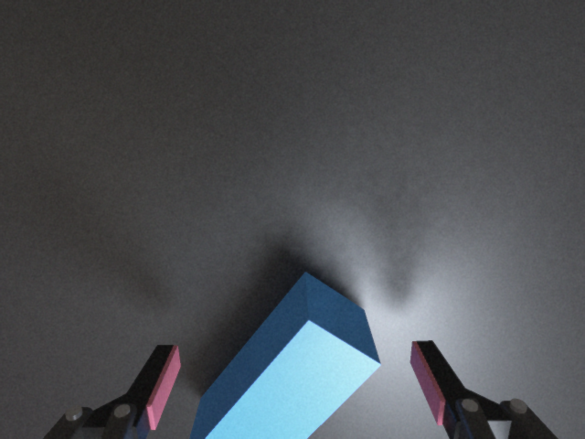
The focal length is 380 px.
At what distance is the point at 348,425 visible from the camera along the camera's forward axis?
19.8 centimetres

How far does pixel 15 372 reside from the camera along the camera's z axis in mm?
185

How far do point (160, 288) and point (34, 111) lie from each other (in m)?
0.084

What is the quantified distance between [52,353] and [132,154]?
0.354 feet

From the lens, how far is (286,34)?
0.133 meters

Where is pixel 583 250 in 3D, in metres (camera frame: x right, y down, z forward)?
(0.123, 0.013, 0.163)

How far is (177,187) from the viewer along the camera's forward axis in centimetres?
15.2

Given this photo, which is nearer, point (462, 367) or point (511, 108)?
point (511, 108)

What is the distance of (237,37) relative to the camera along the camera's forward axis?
13.3cm

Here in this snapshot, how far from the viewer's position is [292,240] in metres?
0.161

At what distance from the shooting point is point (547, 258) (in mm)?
164

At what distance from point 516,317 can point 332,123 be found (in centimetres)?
12.3

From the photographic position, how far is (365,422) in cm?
19.7

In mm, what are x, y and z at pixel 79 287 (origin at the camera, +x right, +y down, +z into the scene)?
(-94, 30, 169)

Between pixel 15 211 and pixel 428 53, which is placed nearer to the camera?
pixel 428 53

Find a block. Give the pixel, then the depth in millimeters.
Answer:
(291, 369), 141 millimeters

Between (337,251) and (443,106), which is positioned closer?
(443,106)

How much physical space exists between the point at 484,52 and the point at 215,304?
14.5 cm
